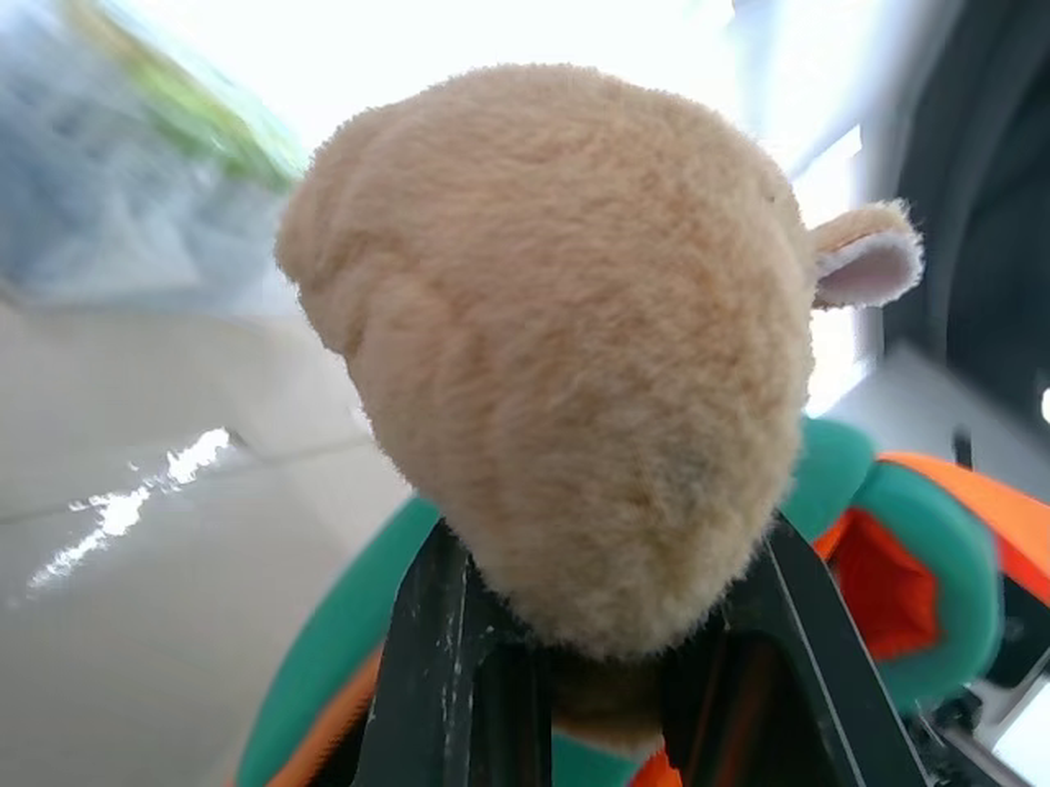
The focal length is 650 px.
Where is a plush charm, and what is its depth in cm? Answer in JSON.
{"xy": [558, 345], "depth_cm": 5.6}
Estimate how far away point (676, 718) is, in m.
0.067
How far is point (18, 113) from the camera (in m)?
0.342
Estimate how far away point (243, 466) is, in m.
0.426
